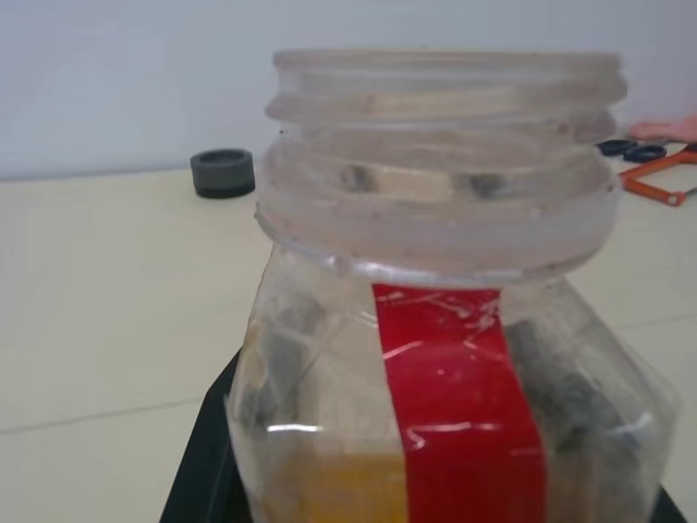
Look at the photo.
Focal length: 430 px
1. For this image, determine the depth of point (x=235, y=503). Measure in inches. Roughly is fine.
I'd estimate 2 in.
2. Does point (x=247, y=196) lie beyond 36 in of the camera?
No.
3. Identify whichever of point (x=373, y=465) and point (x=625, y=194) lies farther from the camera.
Point (x=625, y=194).
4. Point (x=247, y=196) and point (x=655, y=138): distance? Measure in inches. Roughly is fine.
I get 22 in.
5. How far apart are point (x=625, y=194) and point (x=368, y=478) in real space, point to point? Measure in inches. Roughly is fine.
approx 19 in
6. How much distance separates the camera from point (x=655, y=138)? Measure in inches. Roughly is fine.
The camera is 23 in from point (x=655, y=138).
